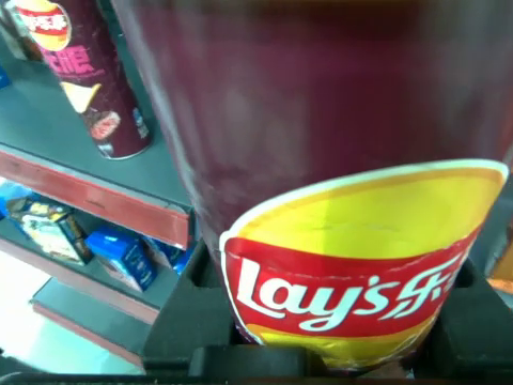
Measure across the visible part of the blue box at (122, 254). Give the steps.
Physical size ≈ 15.5 cm
Opposite edges: (101, 227), (147, 287)
Size in the image = sqrt((147 - 101)^2 + (287 - 227)^2) = 76 px
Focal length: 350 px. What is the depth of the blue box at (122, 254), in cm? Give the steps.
Depth = focal length * physical size / size in the image = 350 * 15.5 / 76 = 71.4 cm
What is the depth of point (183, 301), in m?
0.082
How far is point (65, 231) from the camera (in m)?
0.697
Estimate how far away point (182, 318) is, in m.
0.078
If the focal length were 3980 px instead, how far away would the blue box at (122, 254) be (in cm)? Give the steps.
Depth = focal length * physical size / size in the image = 3980 * 15.5 / 76 = 811.7 cm
